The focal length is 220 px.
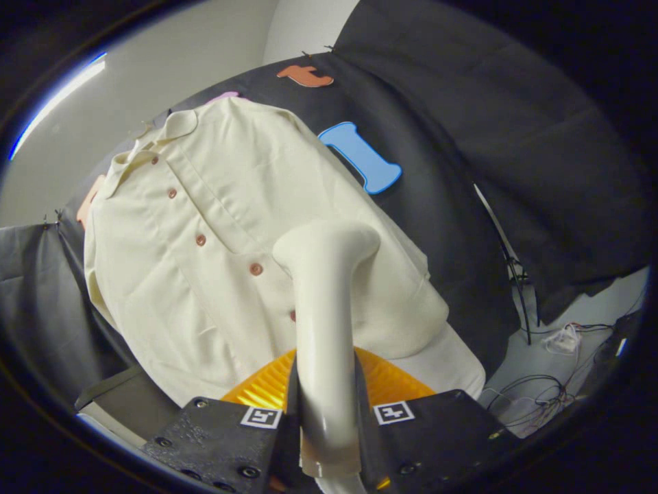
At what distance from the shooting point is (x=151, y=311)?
20.3 centimetres

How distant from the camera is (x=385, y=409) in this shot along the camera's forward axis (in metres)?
0.061

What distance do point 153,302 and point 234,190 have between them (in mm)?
190

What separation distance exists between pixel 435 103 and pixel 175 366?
3.457ft

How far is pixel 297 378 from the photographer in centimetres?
10.1

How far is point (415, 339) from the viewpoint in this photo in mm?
199

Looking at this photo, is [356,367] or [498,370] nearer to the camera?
[356,367]

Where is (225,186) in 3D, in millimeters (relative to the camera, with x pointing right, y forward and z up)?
(-128, 249, 87)

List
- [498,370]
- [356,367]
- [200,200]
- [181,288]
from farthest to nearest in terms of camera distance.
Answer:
[498,370], [200,200], [181,288], [356,367]

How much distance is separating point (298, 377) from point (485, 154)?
838 millimetres

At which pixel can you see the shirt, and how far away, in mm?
(213, 254), 226 mm

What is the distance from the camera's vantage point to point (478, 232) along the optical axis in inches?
23.96

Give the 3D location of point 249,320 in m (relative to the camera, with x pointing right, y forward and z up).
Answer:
(-0.082, 0.210, -0.086)

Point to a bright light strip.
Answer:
[55, 103]

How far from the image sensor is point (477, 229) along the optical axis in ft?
1.997

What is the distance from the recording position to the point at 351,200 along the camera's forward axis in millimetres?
239

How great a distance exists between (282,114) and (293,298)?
0.305 metres

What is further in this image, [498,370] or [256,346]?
[498,370]

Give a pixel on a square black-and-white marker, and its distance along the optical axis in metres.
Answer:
(393,412), 0.058 metres

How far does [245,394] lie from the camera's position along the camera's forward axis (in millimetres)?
78
